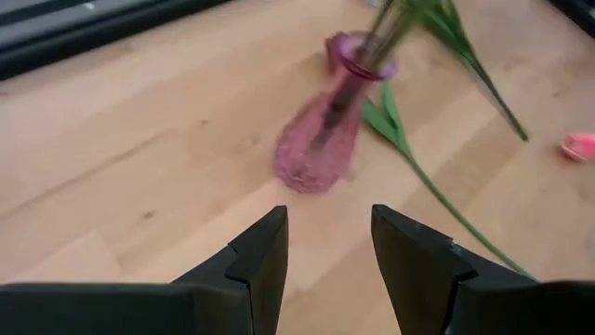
* **forward reach from the jaw tips to the small pink vase seen at <321, 140>:** 12 cm.
